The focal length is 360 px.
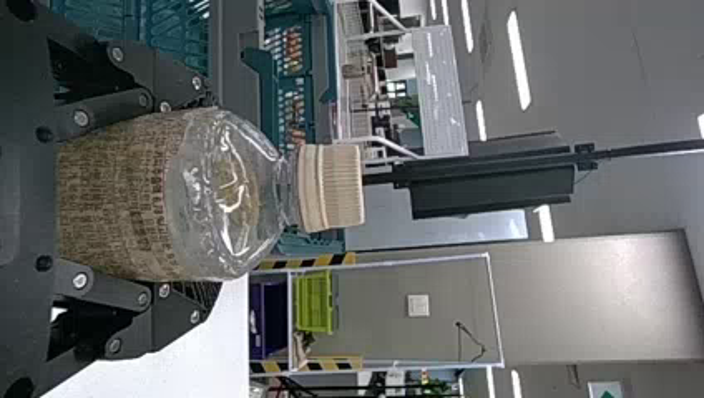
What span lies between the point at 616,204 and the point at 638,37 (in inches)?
44.88

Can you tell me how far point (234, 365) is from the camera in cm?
71.3

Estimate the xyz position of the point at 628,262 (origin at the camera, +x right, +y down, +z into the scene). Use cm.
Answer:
(155.7, 37.6, 205.2)

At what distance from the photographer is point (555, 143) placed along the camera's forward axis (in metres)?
1.60

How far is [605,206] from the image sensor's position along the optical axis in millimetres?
2771

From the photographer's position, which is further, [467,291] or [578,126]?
[578,126]

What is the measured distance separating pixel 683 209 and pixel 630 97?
859mm

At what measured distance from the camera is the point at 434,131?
65.02 inches

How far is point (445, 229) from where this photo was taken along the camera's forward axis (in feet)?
7.65

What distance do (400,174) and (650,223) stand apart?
6.082 ft

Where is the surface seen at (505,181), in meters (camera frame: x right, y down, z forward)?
(0.648, -0.070, 1.574)

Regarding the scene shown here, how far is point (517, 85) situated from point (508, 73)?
15.52 inches

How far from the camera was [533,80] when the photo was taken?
13.113 feet

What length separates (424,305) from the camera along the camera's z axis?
218.6 cm

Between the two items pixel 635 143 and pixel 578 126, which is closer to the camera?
pixel 635 143

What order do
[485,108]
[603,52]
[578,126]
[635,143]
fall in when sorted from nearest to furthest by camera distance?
[635,143] → [603,52] → [578,126] → [485,108]

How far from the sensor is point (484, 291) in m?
2.16

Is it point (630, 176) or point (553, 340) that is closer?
point (553, 340)

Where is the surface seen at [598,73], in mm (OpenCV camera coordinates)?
(1885, -969, 2793)

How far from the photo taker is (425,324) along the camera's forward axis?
2163 millimetres

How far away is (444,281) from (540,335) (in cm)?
60.7

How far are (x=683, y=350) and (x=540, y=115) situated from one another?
2597mm

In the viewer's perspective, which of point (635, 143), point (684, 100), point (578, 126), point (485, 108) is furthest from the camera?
point (485, 108)
